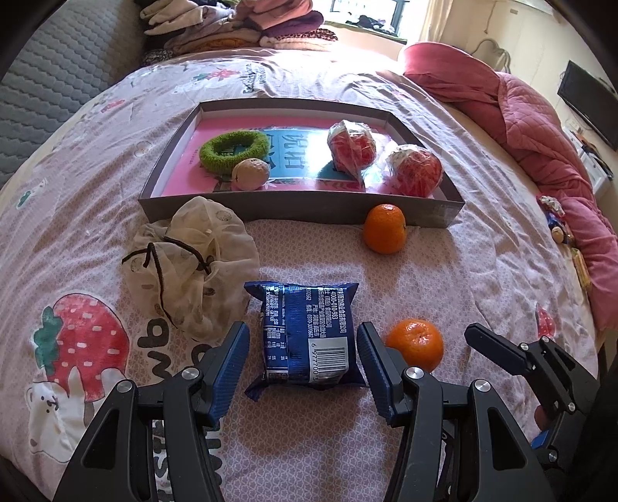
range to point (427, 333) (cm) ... 12.7
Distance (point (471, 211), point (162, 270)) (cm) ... 32.3
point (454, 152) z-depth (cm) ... 33.5
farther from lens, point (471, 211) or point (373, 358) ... point (471, 211)
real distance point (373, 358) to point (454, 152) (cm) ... 42.1
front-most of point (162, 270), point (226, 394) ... point (226, 394)
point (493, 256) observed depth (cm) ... 20.1
